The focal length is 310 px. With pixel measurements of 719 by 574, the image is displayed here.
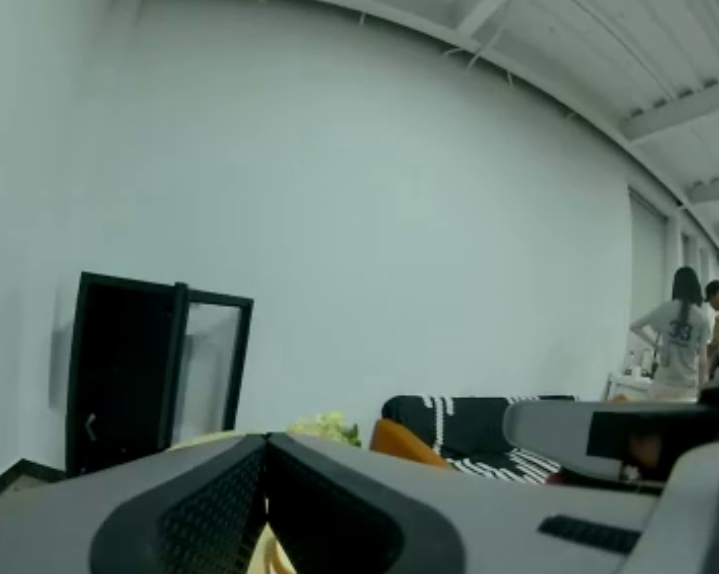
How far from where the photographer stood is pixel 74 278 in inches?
36.58

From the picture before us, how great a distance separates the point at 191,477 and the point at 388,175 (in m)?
1.579

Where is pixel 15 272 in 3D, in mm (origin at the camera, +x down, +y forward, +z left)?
(-60, 702, 1293)

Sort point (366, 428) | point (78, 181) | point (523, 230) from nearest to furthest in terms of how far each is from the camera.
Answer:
point (78, 181)
point (366, 428)
point (523, 230)

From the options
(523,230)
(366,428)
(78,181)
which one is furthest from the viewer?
(523,230)

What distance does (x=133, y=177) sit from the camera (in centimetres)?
104.4

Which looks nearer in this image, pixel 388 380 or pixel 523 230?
pixel 388 380

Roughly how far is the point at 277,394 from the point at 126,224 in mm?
1012

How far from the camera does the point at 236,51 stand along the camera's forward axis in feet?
4.057

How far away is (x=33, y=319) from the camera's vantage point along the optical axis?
81.2 cm

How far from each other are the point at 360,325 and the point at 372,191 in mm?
638

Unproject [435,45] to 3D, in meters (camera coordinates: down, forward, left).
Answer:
(-1.481, 1.697, -0.561)

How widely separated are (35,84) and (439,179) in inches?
75.00

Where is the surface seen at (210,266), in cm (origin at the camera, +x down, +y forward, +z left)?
(-8.9, 118.0, 61.8)

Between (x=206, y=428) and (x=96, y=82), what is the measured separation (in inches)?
69.69

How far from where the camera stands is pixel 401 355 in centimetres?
152.6

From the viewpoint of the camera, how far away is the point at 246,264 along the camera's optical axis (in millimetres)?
1241

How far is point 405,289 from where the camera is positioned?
5.028 feet

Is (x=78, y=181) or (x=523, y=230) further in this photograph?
(x=523, y=230)

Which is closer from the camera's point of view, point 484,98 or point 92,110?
point 92,110

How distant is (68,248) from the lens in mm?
918

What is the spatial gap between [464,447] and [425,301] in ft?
2.561

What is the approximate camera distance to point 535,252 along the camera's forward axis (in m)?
1.902
